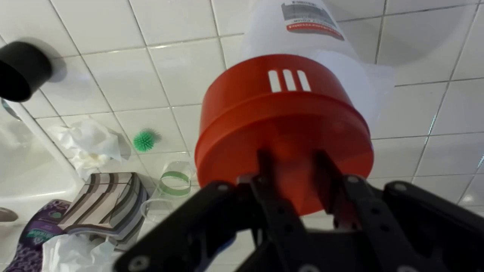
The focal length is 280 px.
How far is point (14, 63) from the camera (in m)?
0.395
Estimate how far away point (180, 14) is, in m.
0.384
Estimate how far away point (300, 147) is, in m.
0.148
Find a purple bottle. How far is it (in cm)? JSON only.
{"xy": [41, 229], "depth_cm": 65.2}
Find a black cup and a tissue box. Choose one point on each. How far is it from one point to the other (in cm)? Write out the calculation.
Black cup: pixel (25, 66), depth ≈ 40.7 cm
Tissue box: pixel (103, 214), depth ≈ 54.5 cm
Gap across the image ≈ 25.9 cm
Depth gap = 54.5 - 40.7 = 13.8 cm
Total distance = √(gap across the image² + depth gap²) = √(25.9² + 13.8²) = 29.3 cm
